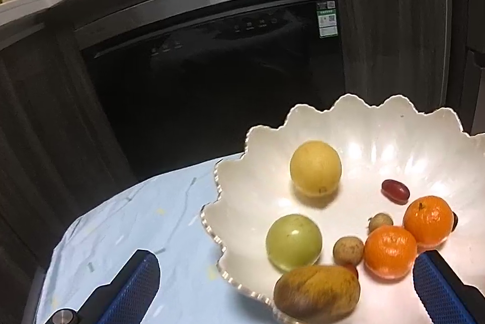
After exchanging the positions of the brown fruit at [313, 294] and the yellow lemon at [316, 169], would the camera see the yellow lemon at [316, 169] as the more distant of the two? No.
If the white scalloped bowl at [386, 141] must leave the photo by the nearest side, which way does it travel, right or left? Right.
